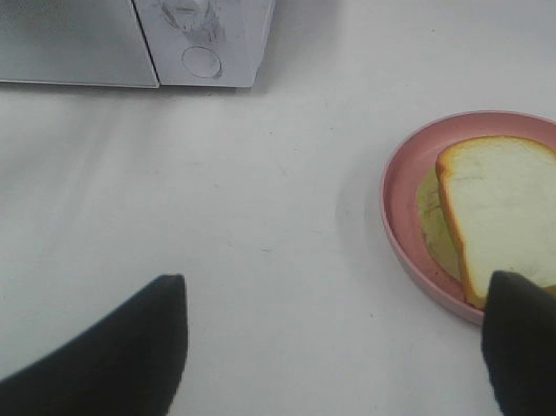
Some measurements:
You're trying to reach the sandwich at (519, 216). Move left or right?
Right
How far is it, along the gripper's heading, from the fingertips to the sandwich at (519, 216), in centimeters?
About 23.4cm
